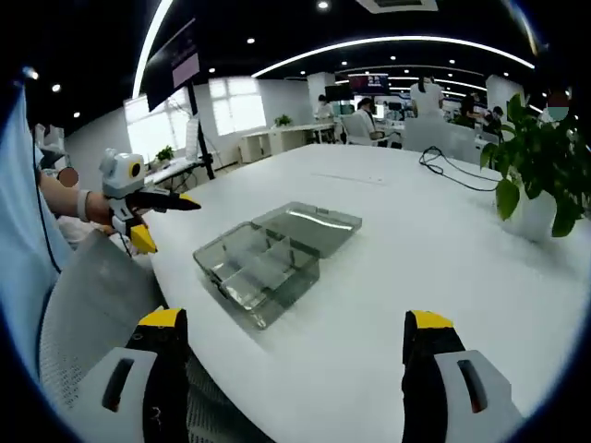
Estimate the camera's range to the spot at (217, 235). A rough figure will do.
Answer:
about 40 cm
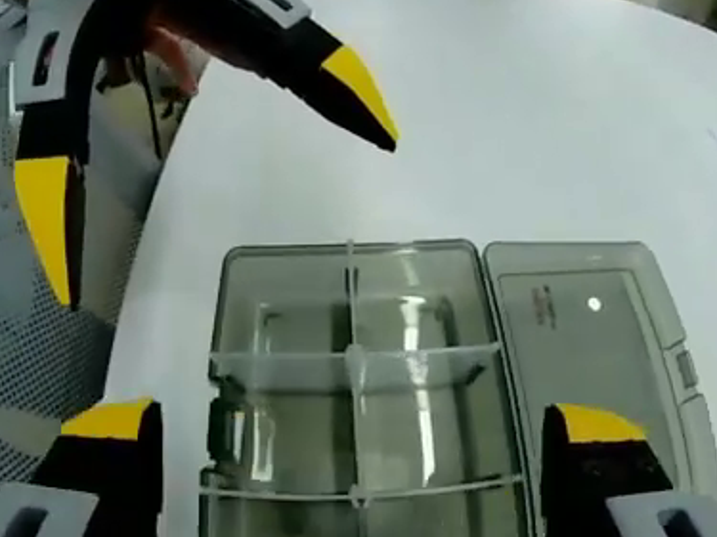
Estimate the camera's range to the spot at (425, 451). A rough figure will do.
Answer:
about 17 cm
